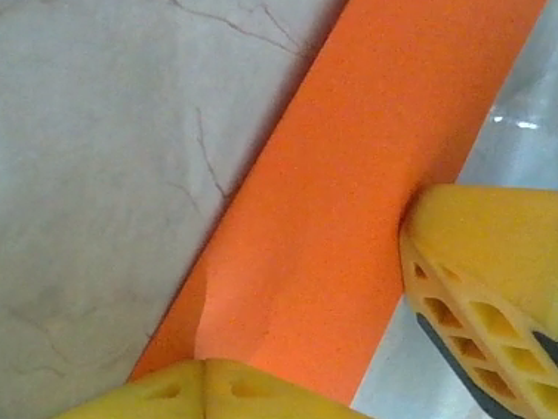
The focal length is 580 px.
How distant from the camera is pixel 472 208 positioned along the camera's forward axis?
0.470 ft

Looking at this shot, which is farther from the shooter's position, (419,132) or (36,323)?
(419,132)

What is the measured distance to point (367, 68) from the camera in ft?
0.354

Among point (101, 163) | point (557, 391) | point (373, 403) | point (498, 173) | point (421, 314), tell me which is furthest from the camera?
point (498, 173)

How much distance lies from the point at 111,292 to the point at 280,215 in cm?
3.6

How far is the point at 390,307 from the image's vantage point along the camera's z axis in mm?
167

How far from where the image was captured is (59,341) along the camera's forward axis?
0.222 ft

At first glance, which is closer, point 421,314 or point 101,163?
point 101,163

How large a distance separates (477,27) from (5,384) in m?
0.133

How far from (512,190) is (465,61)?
0.033 meters

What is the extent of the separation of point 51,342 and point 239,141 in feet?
0.122

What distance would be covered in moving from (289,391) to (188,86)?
0.140ft

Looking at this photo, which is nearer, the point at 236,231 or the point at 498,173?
the point at 236,231

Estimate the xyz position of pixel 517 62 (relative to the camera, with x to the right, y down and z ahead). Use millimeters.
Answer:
(73, -46, 188)

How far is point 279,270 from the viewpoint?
0.106 metres

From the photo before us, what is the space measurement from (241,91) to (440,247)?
0.079m

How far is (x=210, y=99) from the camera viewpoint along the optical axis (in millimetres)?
75

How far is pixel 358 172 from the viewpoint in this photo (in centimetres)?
12.0

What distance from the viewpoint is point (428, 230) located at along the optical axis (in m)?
0.145

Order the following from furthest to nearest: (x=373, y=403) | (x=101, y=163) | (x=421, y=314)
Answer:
(x=373, y=403)
(x=421, y=314)
(x=101, y=163)

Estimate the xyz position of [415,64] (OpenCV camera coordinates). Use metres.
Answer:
(0.028, -0.030, 0.124)

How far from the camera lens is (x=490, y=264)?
0.447 feet

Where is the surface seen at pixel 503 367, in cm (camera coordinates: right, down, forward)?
(5.1, 3.6, 14.4)
